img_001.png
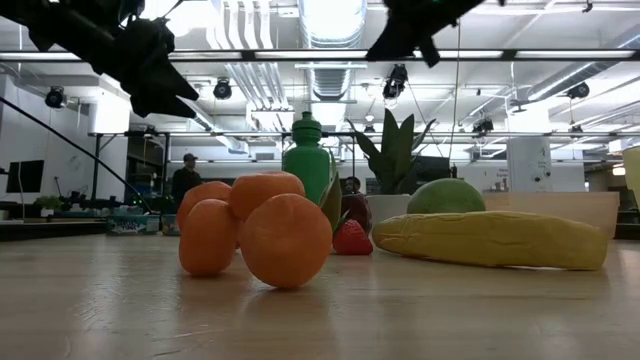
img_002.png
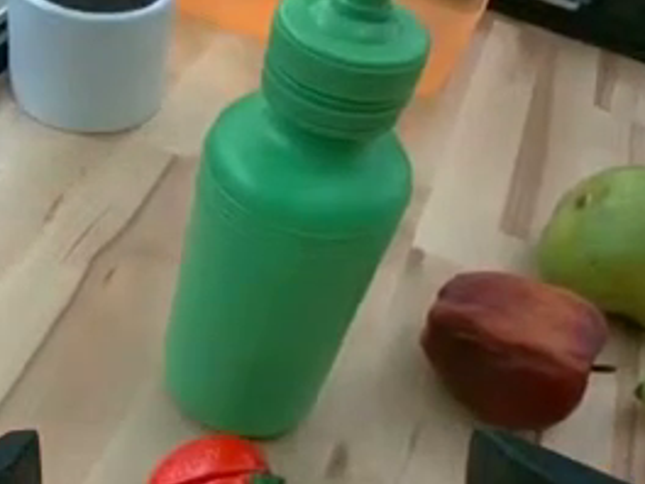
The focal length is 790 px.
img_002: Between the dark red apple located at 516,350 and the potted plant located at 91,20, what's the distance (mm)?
267
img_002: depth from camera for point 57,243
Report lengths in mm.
391
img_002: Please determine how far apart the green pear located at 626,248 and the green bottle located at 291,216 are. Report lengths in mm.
232
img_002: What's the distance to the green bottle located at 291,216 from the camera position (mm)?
252
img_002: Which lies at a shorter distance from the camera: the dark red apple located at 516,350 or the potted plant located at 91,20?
dark red apple
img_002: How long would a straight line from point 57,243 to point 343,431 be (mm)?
171
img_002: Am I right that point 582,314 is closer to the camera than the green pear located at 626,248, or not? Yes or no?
Yes.
